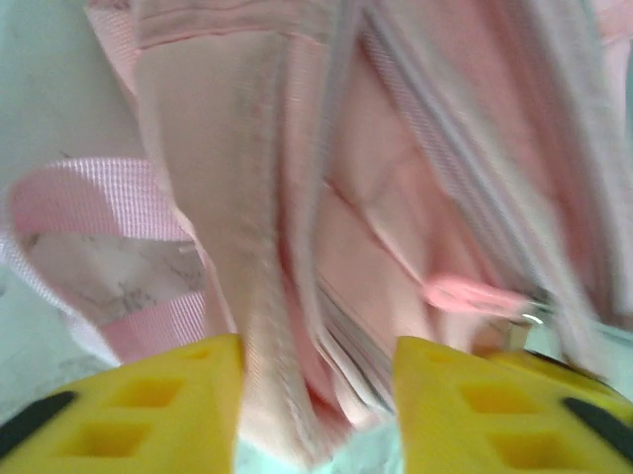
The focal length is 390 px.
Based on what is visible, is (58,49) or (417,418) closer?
(417,418)

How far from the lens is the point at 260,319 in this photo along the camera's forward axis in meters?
0.092

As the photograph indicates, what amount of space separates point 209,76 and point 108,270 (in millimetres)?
85

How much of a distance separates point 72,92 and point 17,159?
25 mm

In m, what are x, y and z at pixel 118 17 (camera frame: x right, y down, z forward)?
(-0.057, -0.063, 0.110)

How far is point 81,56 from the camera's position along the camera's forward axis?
11.1cm

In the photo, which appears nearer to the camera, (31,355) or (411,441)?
(411,441)

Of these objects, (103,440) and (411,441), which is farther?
(411,441)

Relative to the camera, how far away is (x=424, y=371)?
7.4cm

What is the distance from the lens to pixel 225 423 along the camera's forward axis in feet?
0.270

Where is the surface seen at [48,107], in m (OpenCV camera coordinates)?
(-0.075, -0.036, 0.108)

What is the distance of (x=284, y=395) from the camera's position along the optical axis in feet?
0.318

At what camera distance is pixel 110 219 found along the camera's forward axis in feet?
0.423

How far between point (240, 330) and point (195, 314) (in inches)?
3.26

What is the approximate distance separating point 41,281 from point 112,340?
0.035 metres

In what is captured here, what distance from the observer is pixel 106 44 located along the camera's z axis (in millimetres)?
113

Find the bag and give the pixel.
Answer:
(297,197)

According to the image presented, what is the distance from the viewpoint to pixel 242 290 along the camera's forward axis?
0.091 metres
